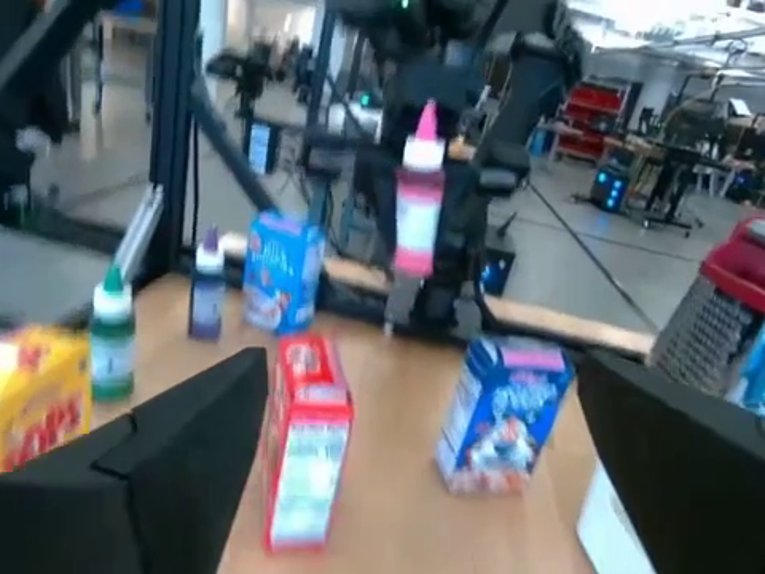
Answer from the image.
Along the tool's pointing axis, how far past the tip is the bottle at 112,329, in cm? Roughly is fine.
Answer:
27 centimetres
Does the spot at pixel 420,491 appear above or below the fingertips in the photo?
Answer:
Below
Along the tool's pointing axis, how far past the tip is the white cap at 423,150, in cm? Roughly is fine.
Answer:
28 centimetres
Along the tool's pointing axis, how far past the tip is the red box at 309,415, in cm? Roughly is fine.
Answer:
15 centimetres
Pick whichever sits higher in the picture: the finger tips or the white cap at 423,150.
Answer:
The white cap at 423,150
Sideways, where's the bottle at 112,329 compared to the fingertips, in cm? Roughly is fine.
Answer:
22 centimetres to the left
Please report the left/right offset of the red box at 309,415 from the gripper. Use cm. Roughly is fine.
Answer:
5 centimetres to the left
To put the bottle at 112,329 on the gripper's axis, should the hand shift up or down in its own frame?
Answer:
Down
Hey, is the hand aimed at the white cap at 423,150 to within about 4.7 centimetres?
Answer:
Yep
